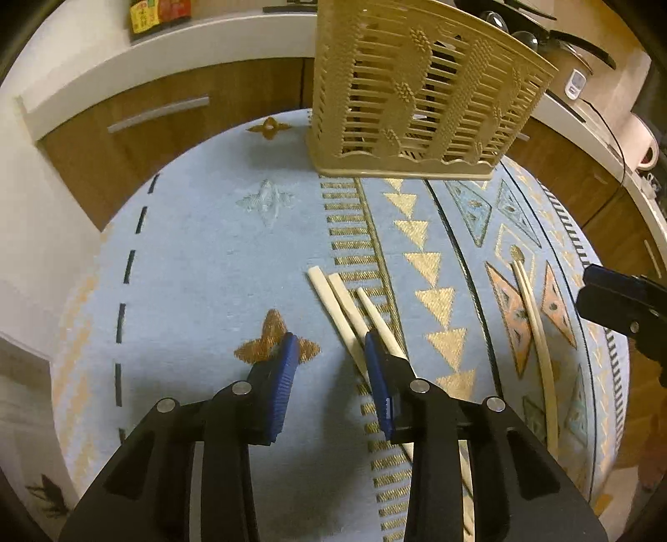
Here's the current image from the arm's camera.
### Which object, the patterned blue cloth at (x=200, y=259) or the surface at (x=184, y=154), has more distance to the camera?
It would be the surface at (x=184, y=154).

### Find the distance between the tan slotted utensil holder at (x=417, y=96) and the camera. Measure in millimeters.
127 millimetres, roughly.

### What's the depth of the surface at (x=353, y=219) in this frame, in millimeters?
The depth is 168 millimetres.

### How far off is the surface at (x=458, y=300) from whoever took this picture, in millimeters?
Somewhere near 149 millimetres.

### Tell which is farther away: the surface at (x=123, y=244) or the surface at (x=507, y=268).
It's the surface at (x=507, y=268).

